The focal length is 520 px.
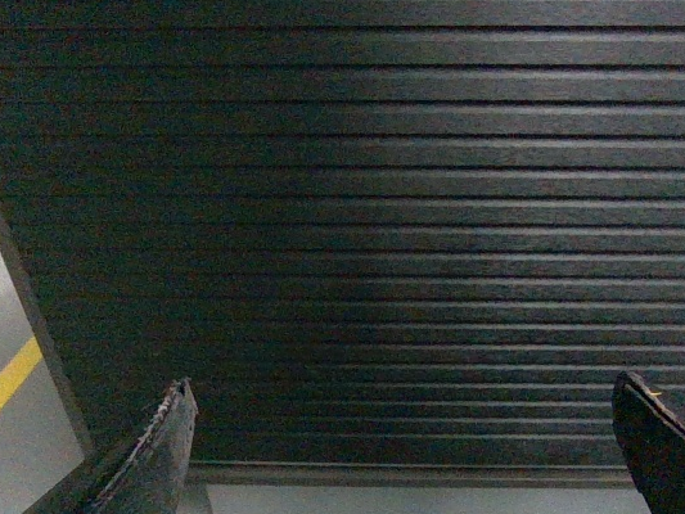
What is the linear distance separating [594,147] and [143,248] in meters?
0.342

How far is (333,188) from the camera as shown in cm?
37.5

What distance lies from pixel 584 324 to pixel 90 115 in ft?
1.354

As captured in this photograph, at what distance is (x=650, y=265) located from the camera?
0.397 meters

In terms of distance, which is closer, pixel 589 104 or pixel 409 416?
pixel 589 104

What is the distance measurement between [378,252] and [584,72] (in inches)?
7.35

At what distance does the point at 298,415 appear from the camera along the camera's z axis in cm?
48.8

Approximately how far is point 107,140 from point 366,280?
214 millimetres

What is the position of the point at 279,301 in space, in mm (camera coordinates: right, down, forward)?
(-51, 36, 425)

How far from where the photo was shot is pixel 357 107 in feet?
1.140

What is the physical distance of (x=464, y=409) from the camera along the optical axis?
47.7cm

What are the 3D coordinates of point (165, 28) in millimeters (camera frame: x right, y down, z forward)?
(-111, -143, 330)

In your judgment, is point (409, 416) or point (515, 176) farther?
point (409, 416)

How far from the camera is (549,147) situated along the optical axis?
0.357 metres

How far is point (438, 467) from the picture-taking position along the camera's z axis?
522mm

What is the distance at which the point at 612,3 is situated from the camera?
31.6 cm

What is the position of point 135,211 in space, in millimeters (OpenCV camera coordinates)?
(-154, -34, 389)

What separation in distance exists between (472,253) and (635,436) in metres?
0.316

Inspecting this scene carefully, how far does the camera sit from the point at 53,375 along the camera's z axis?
1.563ft

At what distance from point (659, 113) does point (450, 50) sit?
0.151 meters

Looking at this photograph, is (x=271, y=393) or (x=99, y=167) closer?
(x=99, y=167)
